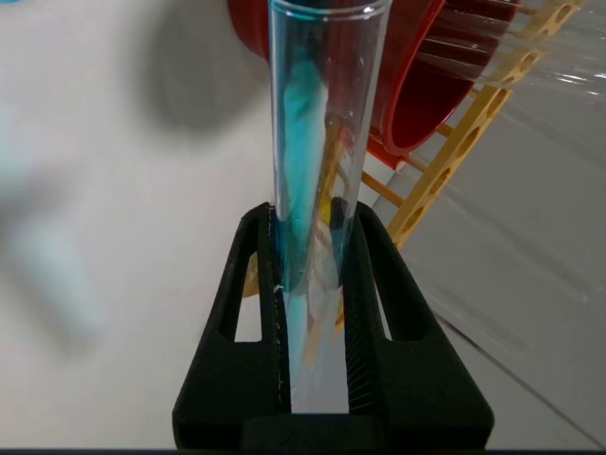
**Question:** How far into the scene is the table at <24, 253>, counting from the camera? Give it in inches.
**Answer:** 6.5 in.

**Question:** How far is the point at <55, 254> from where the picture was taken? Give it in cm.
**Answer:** 17.8 cm.

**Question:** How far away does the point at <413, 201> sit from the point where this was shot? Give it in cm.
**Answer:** 26.6 cm.

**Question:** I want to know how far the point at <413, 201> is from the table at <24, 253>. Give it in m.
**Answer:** 0.215 m.

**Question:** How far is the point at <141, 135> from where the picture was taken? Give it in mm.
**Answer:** 177 mm.

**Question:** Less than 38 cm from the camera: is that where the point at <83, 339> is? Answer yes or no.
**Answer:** Yes.

